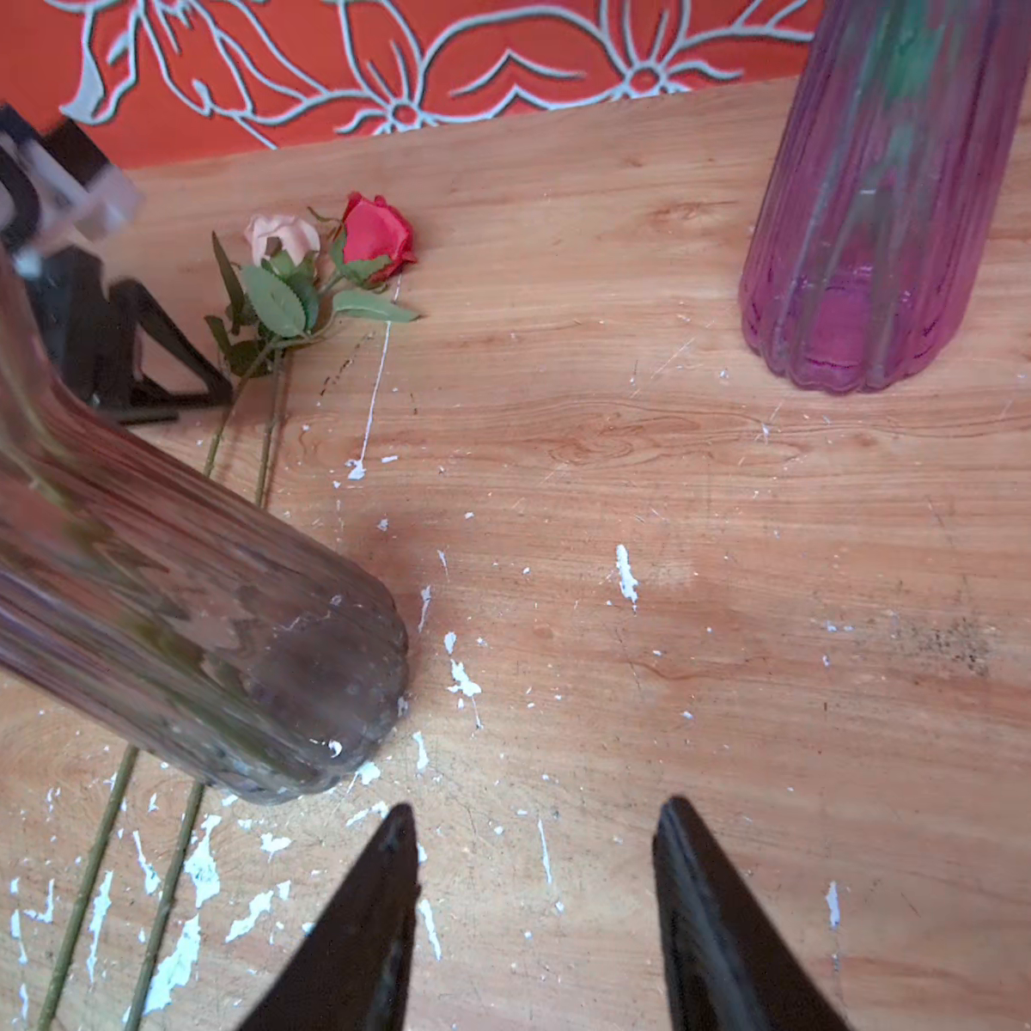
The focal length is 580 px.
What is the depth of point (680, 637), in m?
0.26
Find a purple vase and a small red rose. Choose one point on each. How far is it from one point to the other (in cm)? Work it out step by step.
Purple vase: pixel (878, 205), depth ≈ 23.3 cm
Small red rose: pixel (380, 230), depth ≈ 40.6 cm
Offset across the image ≈ 25.8 cm
Depth offset = 40.6 - 23.3 = 17.3 cm
Straight-line distance = √(offset across the image² + depth offset²) = √(25.8² + 17.3²) = 31.1 cm
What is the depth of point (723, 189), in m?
0.41
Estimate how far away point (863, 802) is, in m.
0.21
